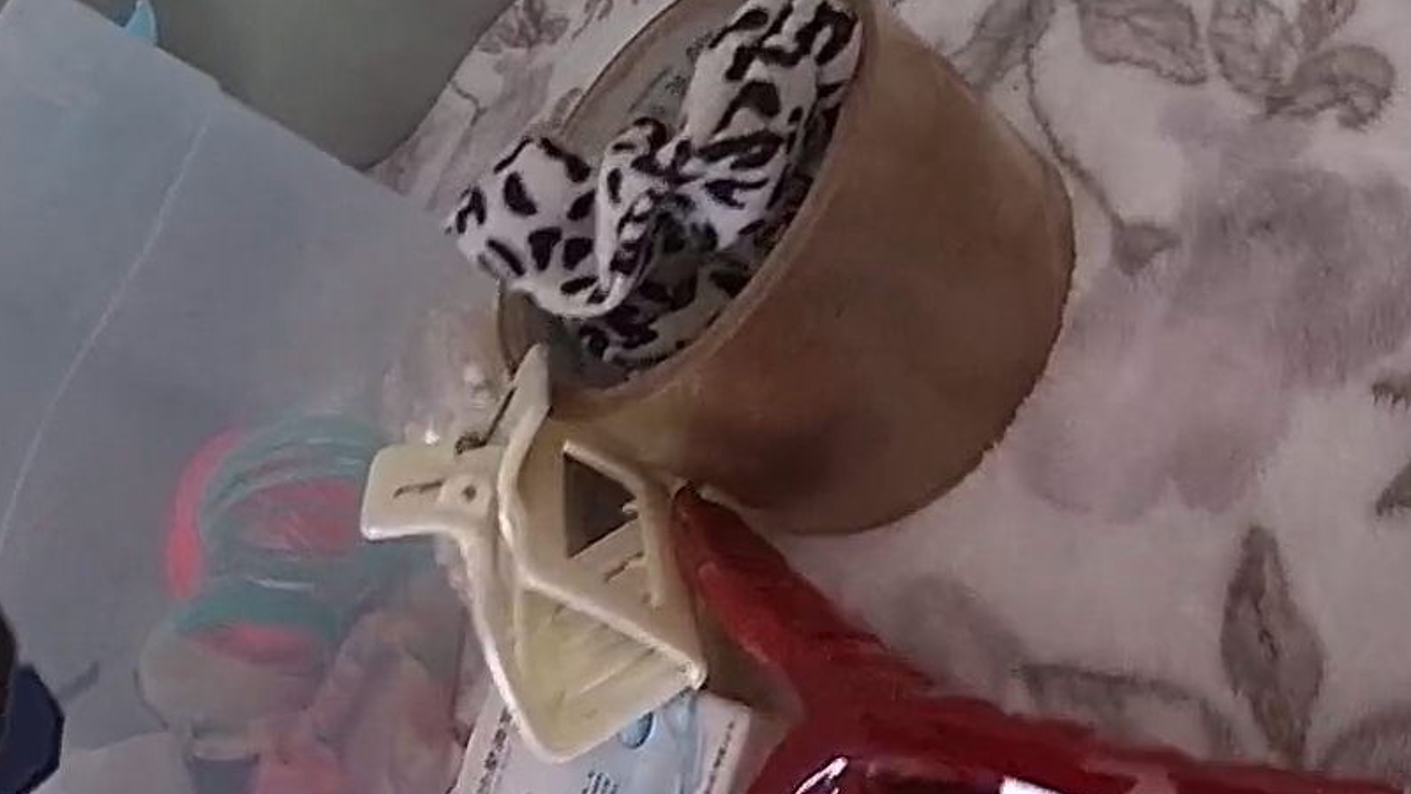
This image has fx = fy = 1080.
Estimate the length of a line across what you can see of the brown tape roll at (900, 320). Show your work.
Real size: about 7.1 cm
Opposite edges: (724, 496), (974, 92)
Apparent size = sqrt((974 - 724)^2 + (496 - 92)^2) = 475 px
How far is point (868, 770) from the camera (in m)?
0.12
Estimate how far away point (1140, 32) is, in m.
0.17
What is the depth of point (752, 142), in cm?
12.5
